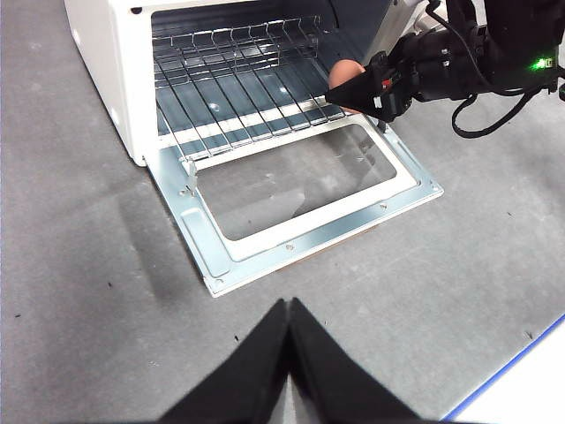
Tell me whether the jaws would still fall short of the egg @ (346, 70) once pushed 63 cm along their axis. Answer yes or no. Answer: no
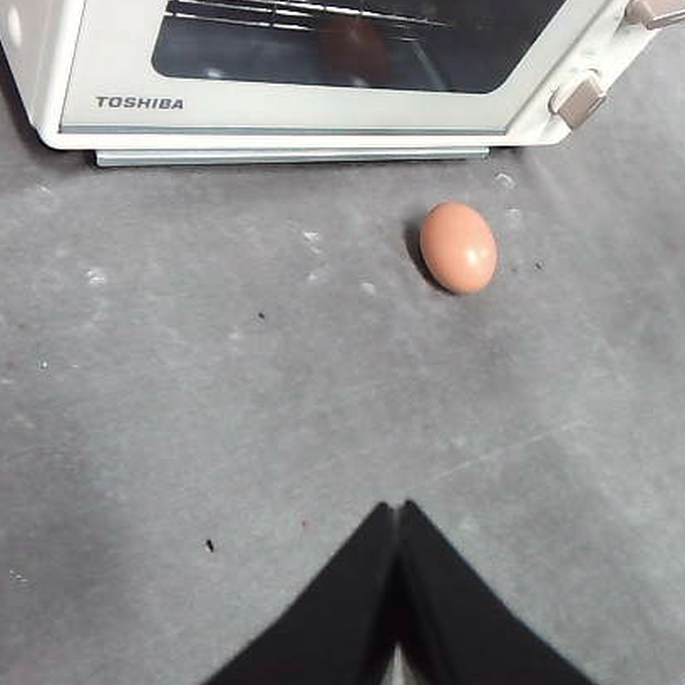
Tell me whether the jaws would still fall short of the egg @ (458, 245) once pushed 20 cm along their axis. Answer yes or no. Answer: yes
